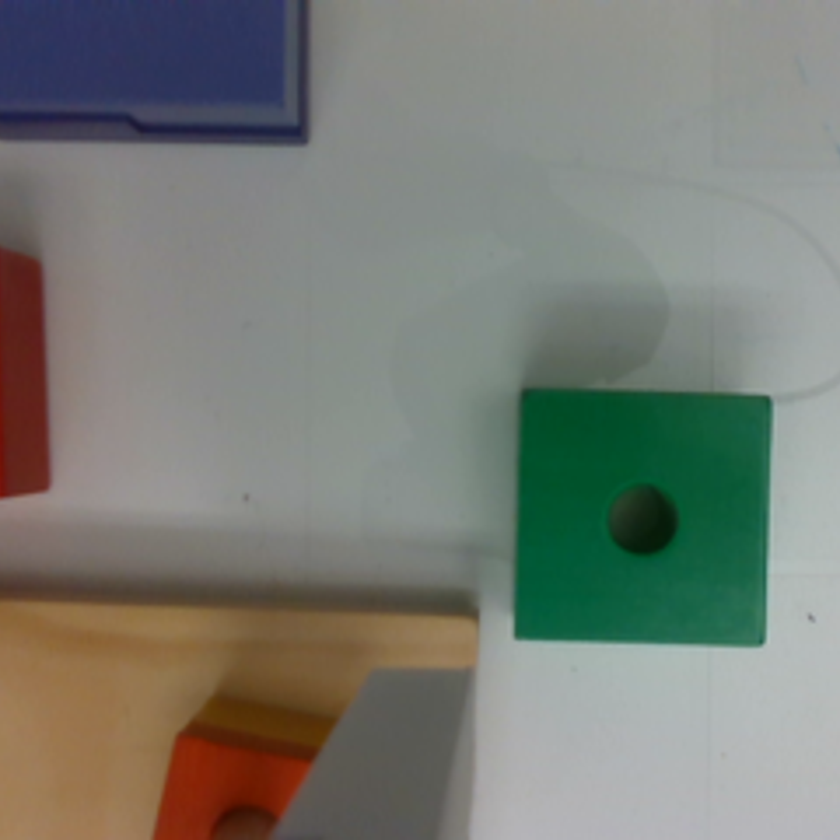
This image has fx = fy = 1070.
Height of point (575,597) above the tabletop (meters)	0.03
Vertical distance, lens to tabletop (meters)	0.28
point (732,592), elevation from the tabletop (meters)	0.03
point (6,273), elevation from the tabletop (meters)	0.02
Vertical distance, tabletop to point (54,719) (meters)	0.02
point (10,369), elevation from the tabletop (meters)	0.02
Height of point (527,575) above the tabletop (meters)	0.03
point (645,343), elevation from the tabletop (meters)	0.00
